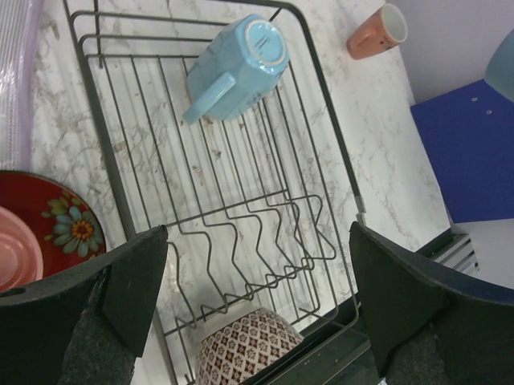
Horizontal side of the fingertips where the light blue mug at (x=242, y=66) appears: left
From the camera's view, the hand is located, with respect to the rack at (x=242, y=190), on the right.
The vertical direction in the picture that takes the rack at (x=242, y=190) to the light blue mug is up.
